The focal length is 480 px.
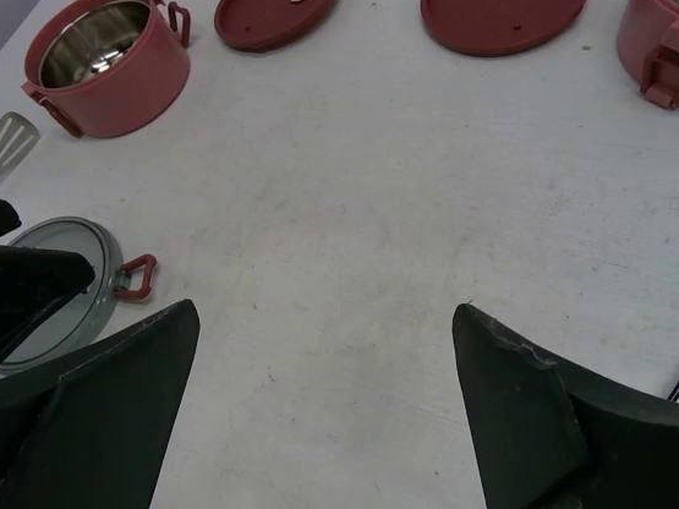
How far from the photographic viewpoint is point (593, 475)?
0.068m

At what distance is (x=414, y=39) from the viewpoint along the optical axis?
17.51 inches

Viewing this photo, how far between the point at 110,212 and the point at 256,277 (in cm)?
17.7

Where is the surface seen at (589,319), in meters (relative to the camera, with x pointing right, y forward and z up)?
(0.153, 0.290, -0.040)

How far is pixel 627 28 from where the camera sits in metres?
0.353

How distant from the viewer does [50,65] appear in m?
0.501

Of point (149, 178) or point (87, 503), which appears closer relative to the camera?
point (87, 503)

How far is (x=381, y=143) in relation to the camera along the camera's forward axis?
399 millimetres

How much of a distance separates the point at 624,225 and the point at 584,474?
0.289 m

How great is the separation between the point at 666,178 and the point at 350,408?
261 mm

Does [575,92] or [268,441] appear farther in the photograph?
[575,92]

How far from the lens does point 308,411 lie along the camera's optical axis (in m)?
0.312

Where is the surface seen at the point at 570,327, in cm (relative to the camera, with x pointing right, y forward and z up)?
(14.2, 29.1, -4.5)

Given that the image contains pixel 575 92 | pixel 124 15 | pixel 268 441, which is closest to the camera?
pixel 268 441

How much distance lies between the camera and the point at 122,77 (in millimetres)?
444

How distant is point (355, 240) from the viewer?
1.190ft

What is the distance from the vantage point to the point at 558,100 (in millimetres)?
372

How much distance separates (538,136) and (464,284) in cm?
13.4

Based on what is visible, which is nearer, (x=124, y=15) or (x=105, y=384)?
(x=105, y=384)

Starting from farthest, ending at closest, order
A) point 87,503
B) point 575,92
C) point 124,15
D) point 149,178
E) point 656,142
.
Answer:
point 124,15, point 149,178, point 575,92, point 656,142, point 87,503

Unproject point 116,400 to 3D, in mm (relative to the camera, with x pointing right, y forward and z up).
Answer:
(-47, 99, -31)

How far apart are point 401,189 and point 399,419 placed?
17.2cm

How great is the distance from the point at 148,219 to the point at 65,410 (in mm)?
375
